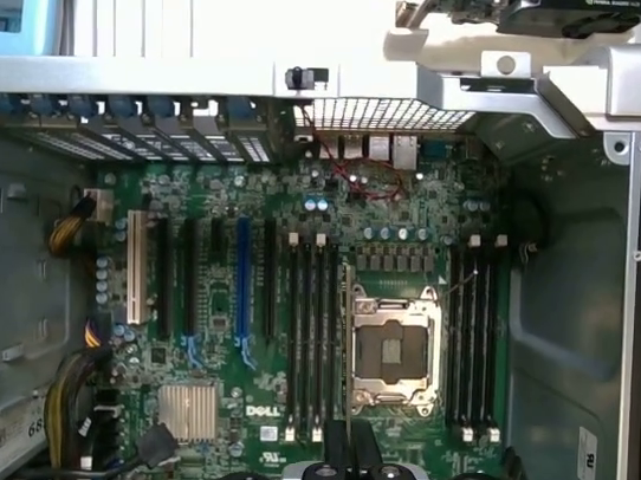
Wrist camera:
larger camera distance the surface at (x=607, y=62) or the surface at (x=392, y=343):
the surface at (x=392, y=343)
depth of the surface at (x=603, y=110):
21.8cm
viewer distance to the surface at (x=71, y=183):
33.8cm
